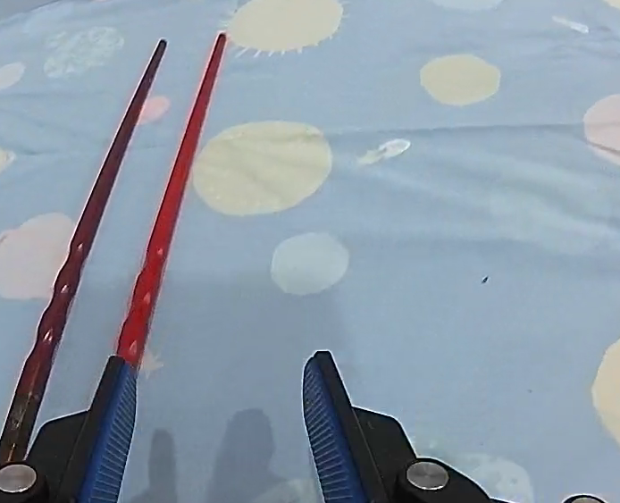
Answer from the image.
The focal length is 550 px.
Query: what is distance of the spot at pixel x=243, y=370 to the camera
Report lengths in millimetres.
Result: Approx. 156 mm
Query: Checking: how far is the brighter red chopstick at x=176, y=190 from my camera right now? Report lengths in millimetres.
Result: Approx. 203 mm
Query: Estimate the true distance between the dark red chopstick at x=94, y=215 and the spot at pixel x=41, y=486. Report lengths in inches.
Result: Approx. 5.8 in
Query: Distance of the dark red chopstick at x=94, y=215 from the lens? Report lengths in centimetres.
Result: Approx. 20.1 cm
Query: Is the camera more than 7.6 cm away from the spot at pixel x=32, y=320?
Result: Yes
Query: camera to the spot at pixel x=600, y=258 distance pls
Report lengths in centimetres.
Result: Approx. 16.1 cm
